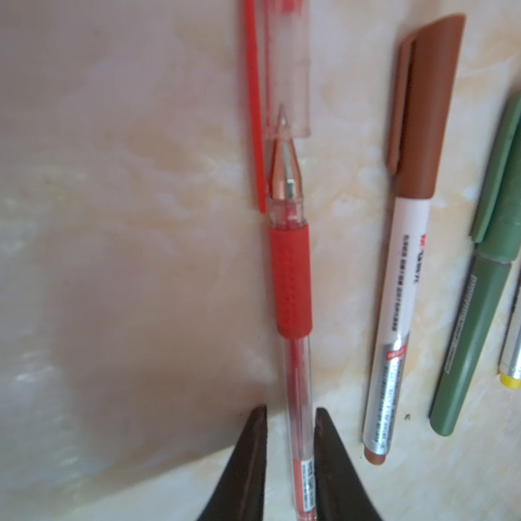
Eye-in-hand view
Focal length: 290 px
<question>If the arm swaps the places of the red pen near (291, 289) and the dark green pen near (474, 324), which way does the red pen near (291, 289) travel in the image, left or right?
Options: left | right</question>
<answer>right</answer>
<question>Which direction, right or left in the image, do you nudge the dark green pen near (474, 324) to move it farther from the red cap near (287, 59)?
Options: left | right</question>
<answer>right</answer>
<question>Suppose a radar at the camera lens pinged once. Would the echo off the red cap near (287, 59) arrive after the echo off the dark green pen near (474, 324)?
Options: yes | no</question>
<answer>no</answer>
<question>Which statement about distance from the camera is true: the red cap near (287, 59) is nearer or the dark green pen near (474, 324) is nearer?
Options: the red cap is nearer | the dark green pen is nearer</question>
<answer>the red cap is nearer</answer>
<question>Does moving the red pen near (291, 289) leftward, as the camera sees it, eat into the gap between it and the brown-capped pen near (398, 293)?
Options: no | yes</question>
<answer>no</answer>
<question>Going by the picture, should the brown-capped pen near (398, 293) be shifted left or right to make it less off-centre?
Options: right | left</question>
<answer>left</answer>
